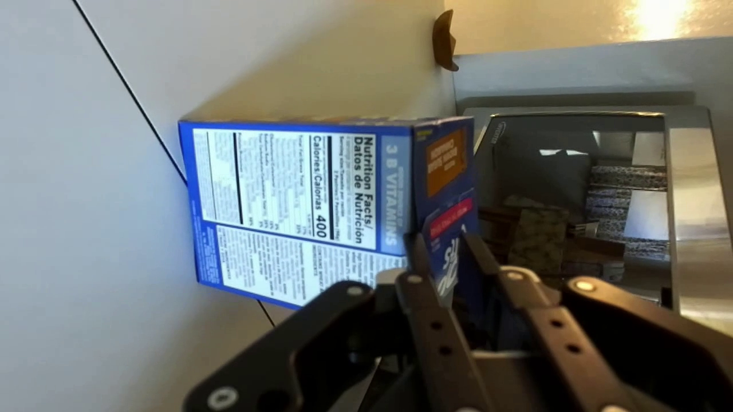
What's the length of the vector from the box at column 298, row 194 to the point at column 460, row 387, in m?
0.136

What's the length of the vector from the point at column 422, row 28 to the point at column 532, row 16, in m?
0.202

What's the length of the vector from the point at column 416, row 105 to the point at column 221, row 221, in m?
0.331

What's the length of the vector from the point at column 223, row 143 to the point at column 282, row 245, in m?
0.059

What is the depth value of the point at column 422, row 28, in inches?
19.3

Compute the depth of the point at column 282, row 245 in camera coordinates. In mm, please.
209

